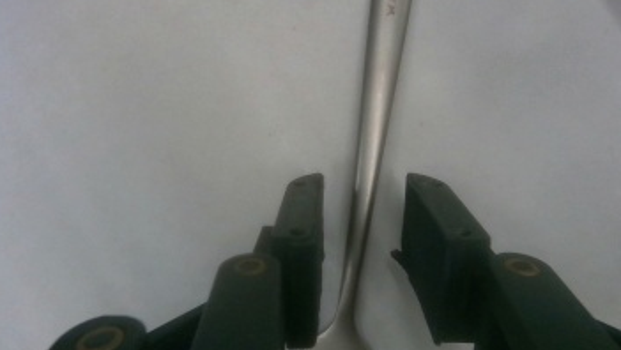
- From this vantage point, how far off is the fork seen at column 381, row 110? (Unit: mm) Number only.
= 116
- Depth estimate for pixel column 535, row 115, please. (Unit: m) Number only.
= 0.114
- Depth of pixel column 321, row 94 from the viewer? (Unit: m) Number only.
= 0.120
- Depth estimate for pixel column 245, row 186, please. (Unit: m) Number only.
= 0.121
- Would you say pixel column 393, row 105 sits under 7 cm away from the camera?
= nope
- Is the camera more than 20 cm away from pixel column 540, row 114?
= nope
